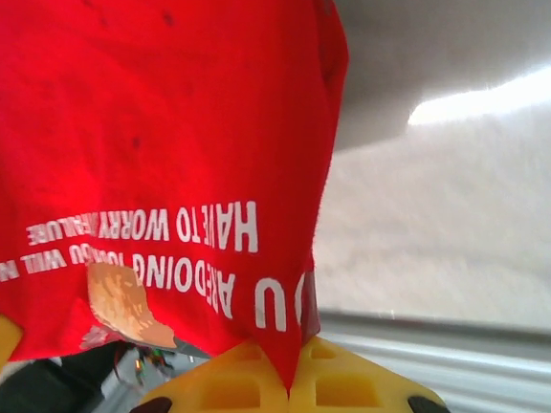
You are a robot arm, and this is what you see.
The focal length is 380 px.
From where the picture was taken, pixel (272, 230) is about 8.3 cm away.
The scene depth at pixel (253, 403) is 6.9 cm.
Seen from the camera, pixel (71, 76) lies at a depth of 14.6 cm.
The camera sees pixel (249, 354) at a depth of 7.9 cm.
